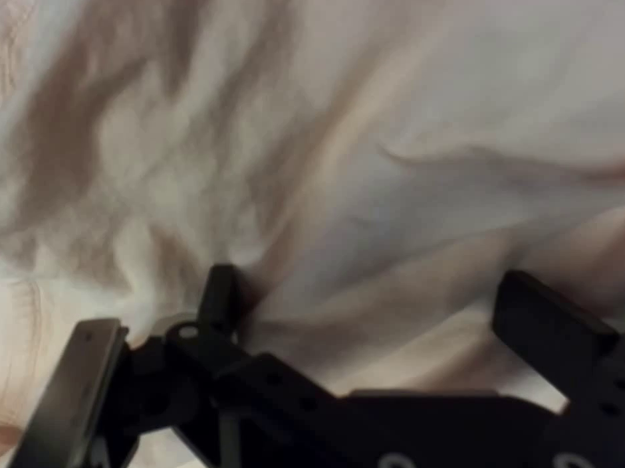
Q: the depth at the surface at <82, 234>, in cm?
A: 14.7 centimeters
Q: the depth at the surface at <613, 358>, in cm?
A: 10.4 centimeters
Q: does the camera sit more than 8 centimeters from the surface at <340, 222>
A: yes
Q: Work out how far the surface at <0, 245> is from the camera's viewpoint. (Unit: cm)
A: 14.0 centimeters
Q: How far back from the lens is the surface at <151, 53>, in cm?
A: 13.5 centimeters
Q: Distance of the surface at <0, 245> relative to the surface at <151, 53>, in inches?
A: 2.9 inches
